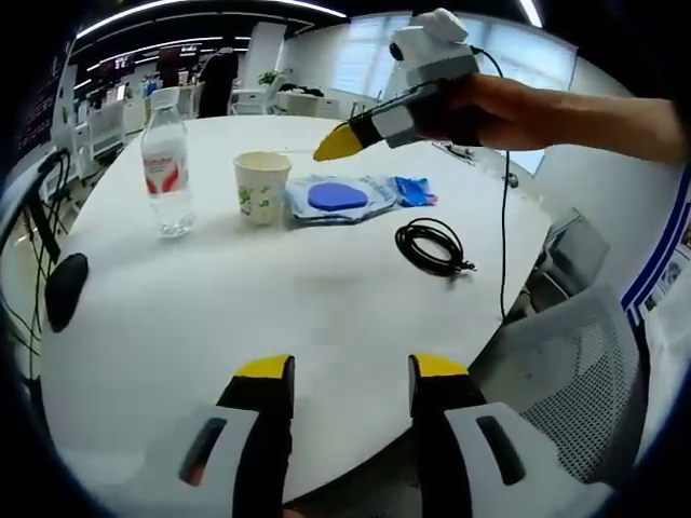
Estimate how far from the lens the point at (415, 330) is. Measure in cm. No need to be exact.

The point at (415, 330) is at a depth of 21 centimetres.

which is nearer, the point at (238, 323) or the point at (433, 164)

Out of the point at (238, 323) and the point at (433, 164), closest to the camera is the point at (238, 323).

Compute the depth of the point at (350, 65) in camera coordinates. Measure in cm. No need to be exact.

Seen from the camera, the point at (350, 65) lies at a depth of 303 centimetres.

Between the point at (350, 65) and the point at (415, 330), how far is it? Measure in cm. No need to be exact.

The distance of the point at (415, 330) from the point at (350, 65) is about 452 centimetres.

